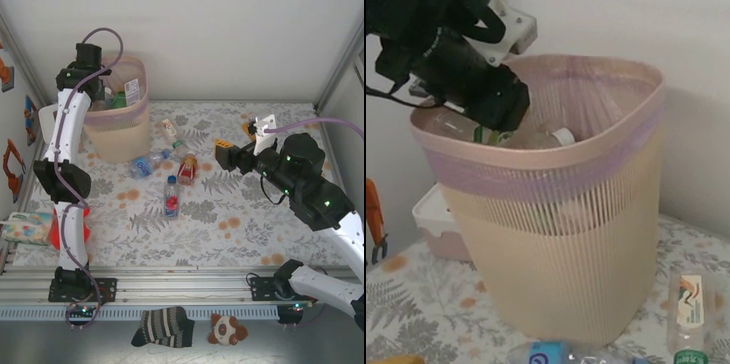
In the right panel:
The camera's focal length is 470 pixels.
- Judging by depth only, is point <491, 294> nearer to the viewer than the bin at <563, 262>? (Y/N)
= N
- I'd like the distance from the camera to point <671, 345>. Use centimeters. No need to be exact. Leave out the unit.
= 54
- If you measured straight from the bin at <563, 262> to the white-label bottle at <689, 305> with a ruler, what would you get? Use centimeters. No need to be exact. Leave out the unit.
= 17
